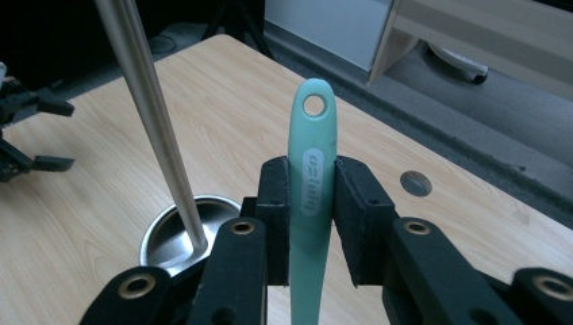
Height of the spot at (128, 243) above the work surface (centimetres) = 0.0
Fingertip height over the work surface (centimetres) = 27.2
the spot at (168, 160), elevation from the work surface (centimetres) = 17.8
